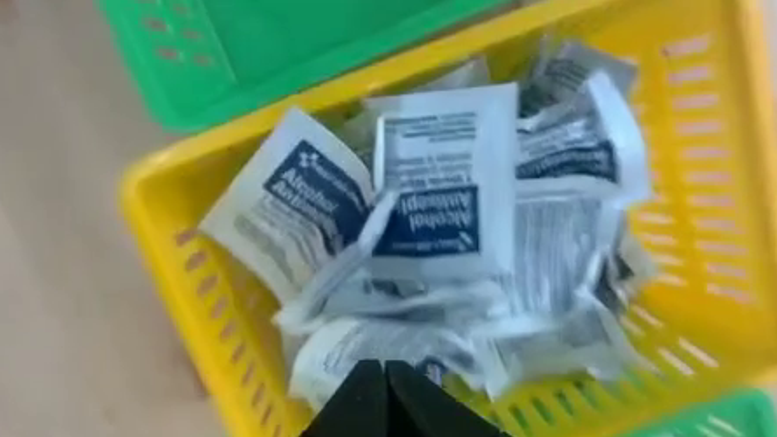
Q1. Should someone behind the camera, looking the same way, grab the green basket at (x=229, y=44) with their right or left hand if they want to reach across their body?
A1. right

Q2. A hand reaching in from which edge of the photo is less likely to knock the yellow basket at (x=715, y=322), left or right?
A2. left

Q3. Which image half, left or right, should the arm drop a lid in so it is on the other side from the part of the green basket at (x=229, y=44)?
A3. right

